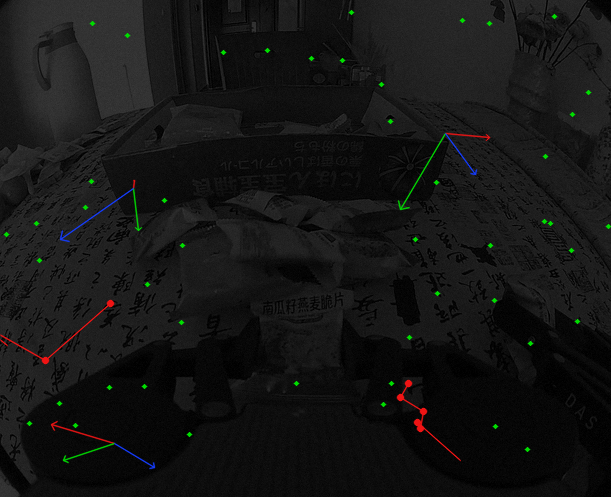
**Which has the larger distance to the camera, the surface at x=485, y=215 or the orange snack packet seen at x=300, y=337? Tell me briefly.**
The surface at x=485, y=215, by depth.

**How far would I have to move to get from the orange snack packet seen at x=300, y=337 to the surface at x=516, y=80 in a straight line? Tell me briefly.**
It's about 815 mm.

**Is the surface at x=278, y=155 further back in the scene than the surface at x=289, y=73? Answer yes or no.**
No

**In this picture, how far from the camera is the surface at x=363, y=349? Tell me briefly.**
Maybe 103 mm.

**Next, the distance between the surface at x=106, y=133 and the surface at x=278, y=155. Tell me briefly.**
~509 mm

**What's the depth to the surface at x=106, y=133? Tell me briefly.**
About 476 mm.

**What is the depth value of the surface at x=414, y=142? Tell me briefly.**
The depth is 225 mm.

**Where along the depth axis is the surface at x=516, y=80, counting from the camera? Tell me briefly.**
The camera is 471 mm from the surface at x=516, y=80.

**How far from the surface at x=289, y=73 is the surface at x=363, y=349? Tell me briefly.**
Roughly 1247 mm in a straight line.

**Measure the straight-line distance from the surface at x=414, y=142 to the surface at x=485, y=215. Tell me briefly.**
I get 123 mm.

